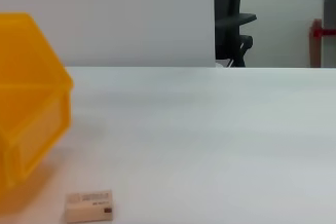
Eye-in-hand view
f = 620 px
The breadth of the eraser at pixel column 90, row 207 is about 2.0 centimeters.
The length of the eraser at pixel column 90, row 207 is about 3.1 centimeters.
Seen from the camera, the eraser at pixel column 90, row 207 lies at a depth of 41.3 centimeters.
